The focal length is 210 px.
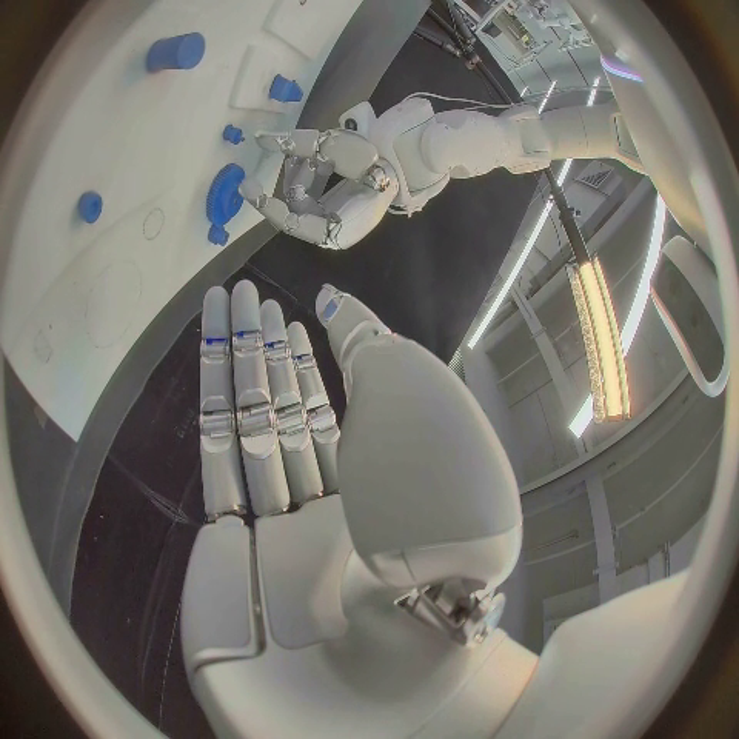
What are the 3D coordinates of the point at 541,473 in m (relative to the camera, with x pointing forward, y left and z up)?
(1.637, -1.941, -0.908)

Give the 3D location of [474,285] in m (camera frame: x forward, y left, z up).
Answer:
(1.013, -0.626, 0.370)

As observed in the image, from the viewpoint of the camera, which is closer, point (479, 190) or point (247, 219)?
point (247, 219)

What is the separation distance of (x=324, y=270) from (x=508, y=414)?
2.583 metres

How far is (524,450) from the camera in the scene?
1920 millimetres

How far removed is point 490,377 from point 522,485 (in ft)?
3.781

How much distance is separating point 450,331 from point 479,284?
28.5cm

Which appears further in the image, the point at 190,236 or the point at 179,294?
the point at 179,294

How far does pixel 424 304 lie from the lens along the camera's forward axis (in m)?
1.062

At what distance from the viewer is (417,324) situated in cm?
108.5

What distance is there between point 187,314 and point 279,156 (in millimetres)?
238

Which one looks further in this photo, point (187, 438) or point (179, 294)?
point (187, 438)

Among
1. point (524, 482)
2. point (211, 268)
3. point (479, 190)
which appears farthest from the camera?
point (524, 482)

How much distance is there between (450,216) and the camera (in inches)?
32.44

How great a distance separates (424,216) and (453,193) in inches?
6.69

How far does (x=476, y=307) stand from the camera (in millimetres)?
1072

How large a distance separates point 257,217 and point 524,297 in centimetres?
284.6

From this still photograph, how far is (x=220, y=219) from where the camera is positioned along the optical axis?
181 mm

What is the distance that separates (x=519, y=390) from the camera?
217.9cm

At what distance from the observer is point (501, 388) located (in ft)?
7.909

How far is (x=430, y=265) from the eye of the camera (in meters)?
0.960

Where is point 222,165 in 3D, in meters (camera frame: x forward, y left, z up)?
(0.148, 0.147, 0.172)

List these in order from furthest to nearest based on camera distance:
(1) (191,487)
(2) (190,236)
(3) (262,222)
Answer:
(1) (191,487)
(3) (262,222)
(2) (190,236)
